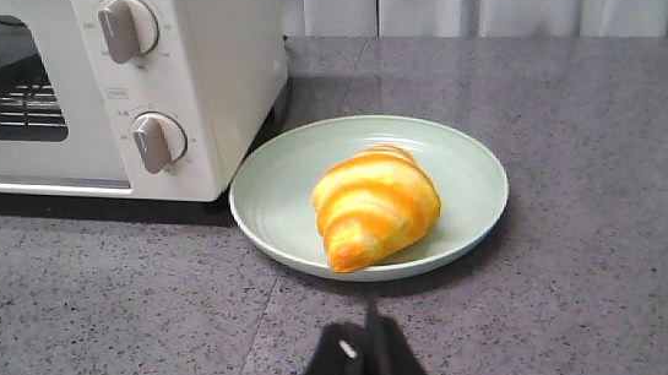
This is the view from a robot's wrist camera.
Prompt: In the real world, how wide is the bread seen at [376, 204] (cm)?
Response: Around 7.6 cm across.

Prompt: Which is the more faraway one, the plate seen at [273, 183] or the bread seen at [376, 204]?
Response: The plate is the farther one.

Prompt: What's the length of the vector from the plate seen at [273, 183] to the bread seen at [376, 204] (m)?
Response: Around 0.129 m, point to point.

